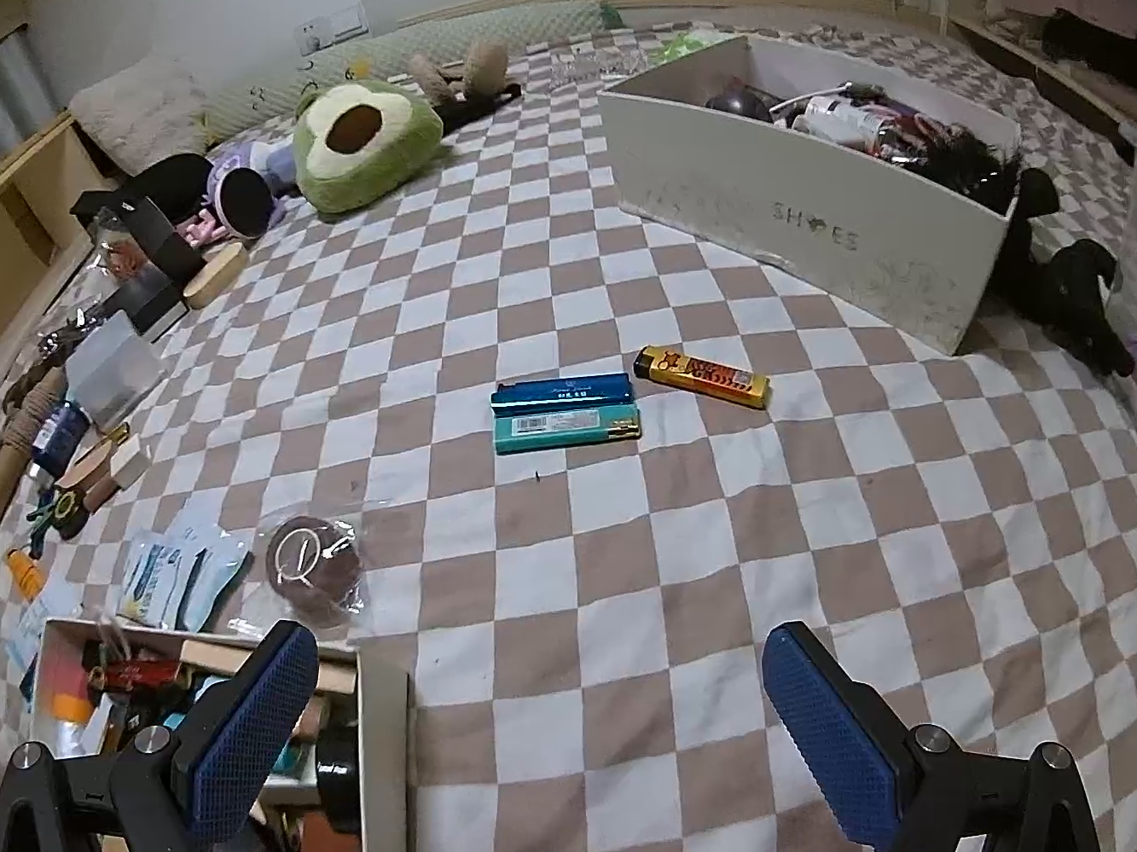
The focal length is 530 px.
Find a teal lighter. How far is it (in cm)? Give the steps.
Location: (616, 421)
Edges: (494, 435), (640, 421)
Apparent span = √((640 - 494)² + (435 - 421)²) = 147 px
Real span ≈ 8.0 cm
Distance from the camera = focal length · real span / apparent span = 530 · 8.0 / 147 = 28.8 cm
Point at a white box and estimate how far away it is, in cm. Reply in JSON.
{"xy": [872, 232], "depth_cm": 25.7}
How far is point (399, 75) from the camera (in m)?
0.780
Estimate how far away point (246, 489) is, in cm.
31.8
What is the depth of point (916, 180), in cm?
20.5
